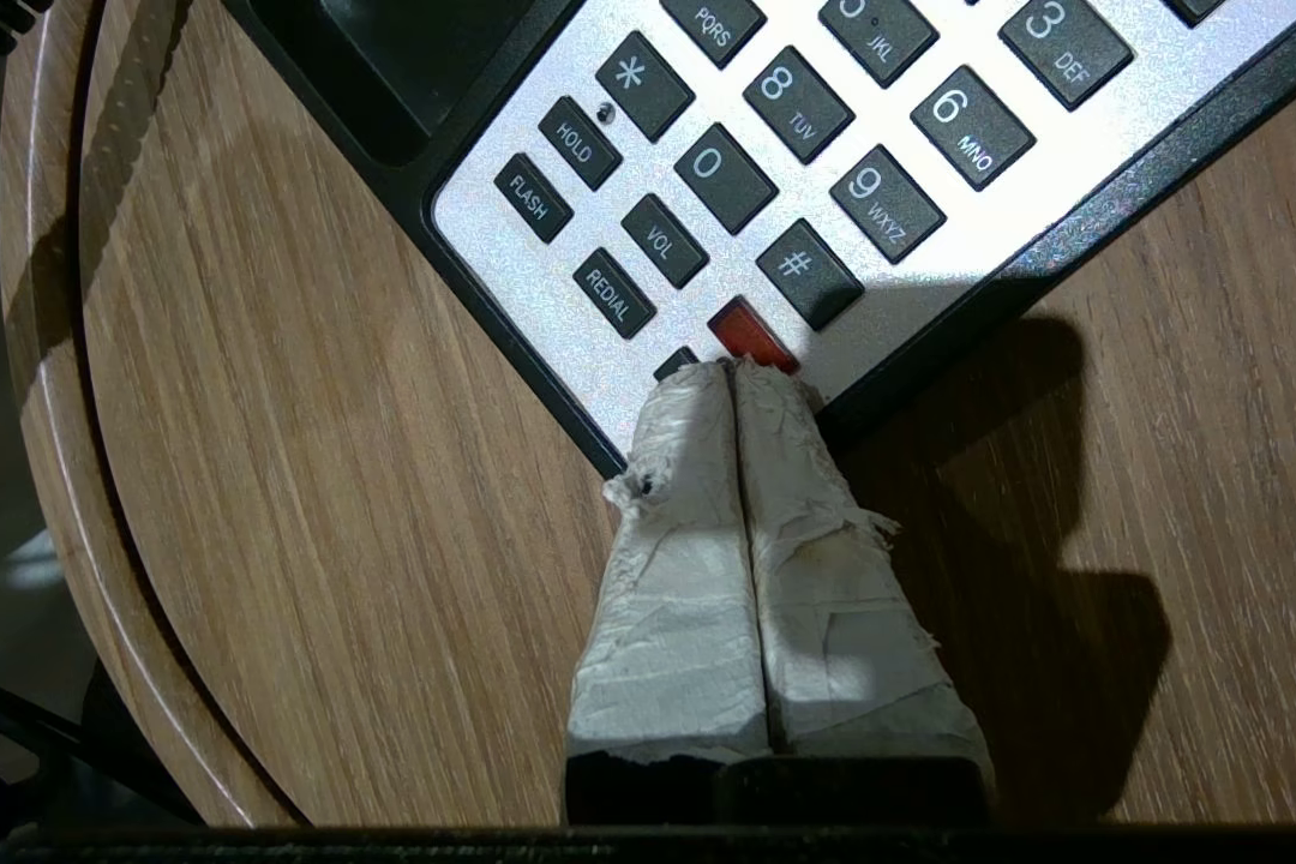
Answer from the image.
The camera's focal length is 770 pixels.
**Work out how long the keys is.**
1.5 cm.

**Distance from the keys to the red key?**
3.6 cm.

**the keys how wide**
1.0 cm.

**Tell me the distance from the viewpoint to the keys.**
11.7 cm.

